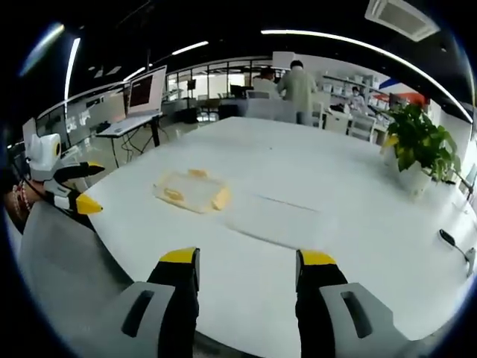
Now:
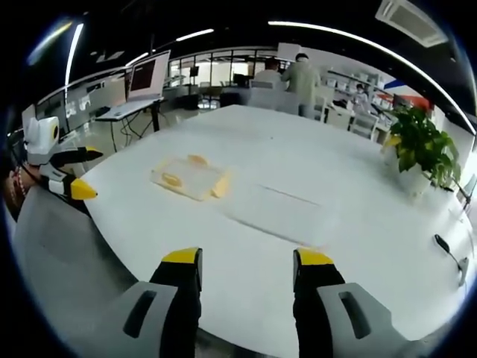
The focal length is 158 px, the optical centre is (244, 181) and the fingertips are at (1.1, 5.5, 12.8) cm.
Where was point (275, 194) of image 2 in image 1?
[274, 203]
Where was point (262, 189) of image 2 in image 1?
[262, 199]
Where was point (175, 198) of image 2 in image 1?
[177, 212]
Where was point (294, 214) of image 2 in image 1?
[293, 222]
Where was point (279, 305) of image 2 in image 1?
[280, 311]
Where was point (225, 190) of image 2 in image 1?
[225, 202]
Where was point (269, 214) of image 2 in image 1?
[269, 223]
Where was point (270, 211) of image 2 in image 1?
[270, 220]
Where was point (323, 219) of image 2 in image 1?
[322, 225]
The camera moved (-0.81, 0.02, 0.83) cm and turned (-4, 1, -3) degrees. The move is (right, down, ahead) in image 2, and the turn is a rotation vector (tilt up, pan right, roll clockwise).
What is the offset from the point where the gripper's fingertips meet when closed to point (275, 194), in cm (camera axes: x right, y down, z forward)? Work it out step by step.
Same point in image 1: (274, 203)
Lens distortion: small
Without the rotation = (274, 203) rotated by (4, -1, 3) degrees = (270, 193)
Disparity in x = 270 - 275 = -5 px, too small to triangulate
Depth by eye ≈ 33.1 cm
Right of the camera ≈ 6.6 cm
Down from the camera ≈ 2.6 cm
From the fingertips = (right, down, depth) - fingertips = (6.6, 2.6, 33.1) - (1.1, 5.5, 12.8) = (5.5, -2.9, 20.3) cm
Between the fingers? no
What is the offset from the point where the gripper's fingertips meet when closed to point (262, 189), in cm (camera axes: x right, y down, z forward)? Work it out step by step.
Same point in image 1: (262, 199)
Lens distortion: small
Without the rotation = (262, 199) rotated by (4, -1, 3) degrees = (258, 189)
Disparity in x = 258 - 262 = -4 px, too small to triangulate
Depth by eye ≈ 34.3 cm
Right of the camera ≈ 4.0 cm
Down from the camera ≈ 1.6 cm
From the fingertips = (right, down, depth) - fingertips = (4.0, 1.6, 34.3) - (1.1, 5.5, 12.8) = (2.9, -3.9, 21.5) cm
Between the fingers? no
